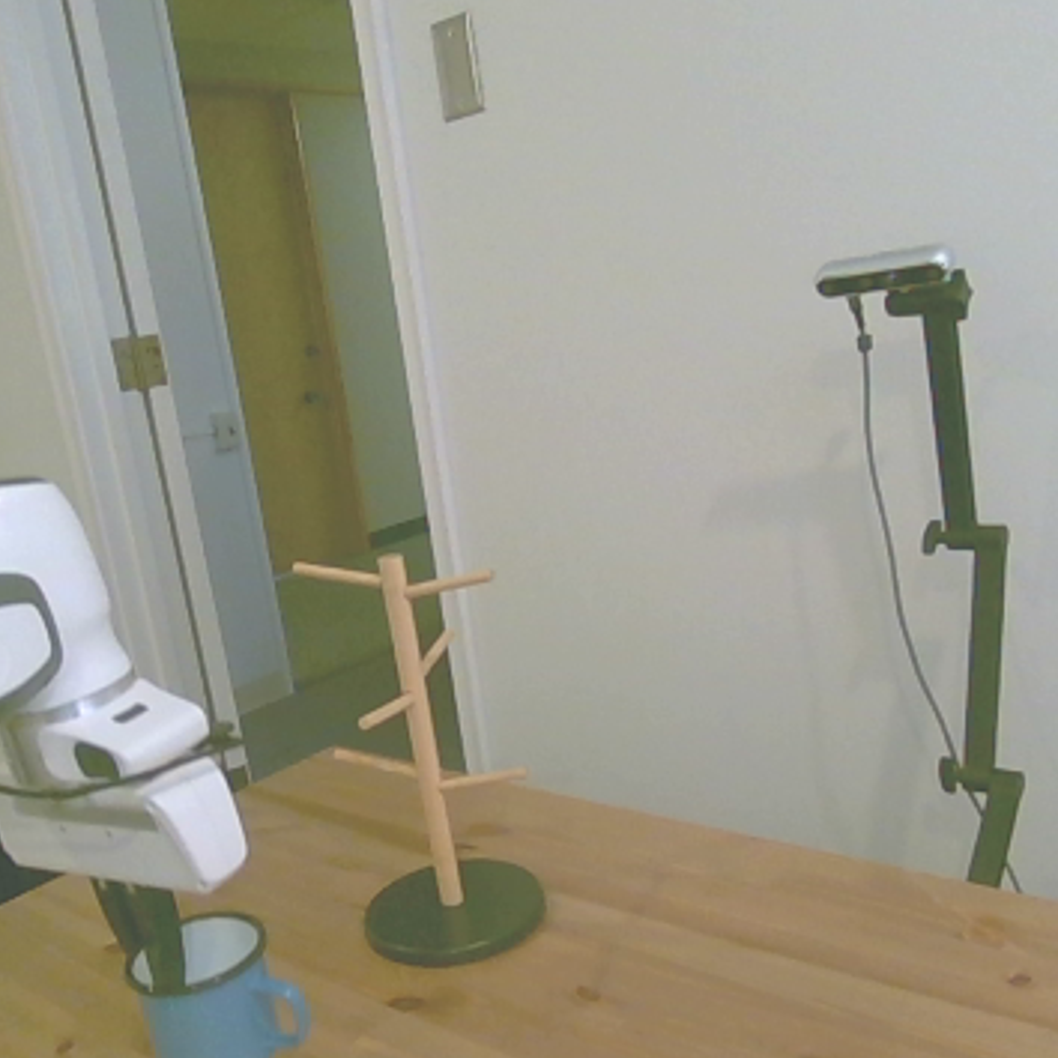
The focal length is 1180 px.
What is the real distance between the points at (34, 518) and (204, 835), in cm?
20.4
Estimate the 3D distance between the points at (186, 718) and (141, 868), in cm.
9.8
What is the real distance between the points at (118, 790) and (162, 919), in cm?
12.0
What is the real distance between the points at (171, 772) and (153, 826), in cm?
3.8
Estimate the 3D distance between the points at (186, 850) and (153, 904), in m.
0.094
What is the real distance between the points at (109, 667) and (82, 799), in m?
0.082
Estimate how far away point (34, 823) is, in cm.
76.0
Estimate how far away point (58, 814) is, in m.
0.746
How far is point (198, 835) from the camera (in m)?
0.681
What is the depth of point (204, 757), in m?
0.704
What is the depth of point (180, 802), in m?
0.677
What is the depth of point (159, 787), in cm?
67.4
